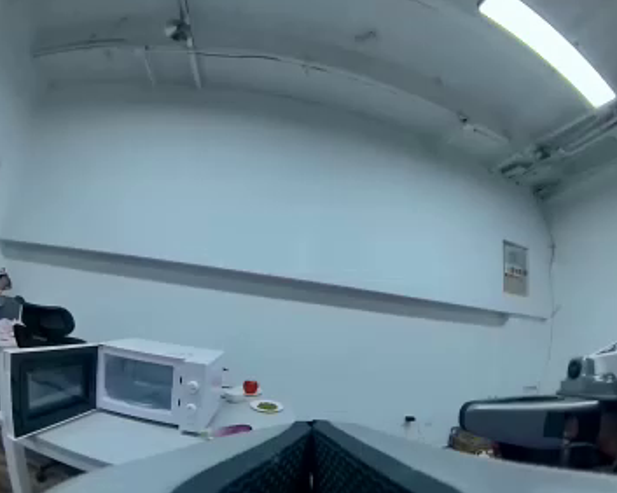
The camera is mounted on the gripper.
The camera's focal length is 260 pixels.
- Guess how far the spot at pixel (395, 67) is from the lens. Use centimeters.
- 209.2 cm.
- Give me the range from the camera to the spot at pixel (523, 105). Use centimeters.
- 204.9 cm.
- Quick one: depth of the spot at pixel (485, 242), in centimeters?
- 240.0 cm.
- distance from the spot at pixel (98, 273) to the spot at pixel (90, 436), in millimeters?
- 1669 mm.
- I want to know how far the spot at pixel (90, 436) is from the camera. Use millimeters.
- 537 mm.
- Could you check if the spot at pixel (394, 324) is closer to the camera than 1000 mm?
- No.
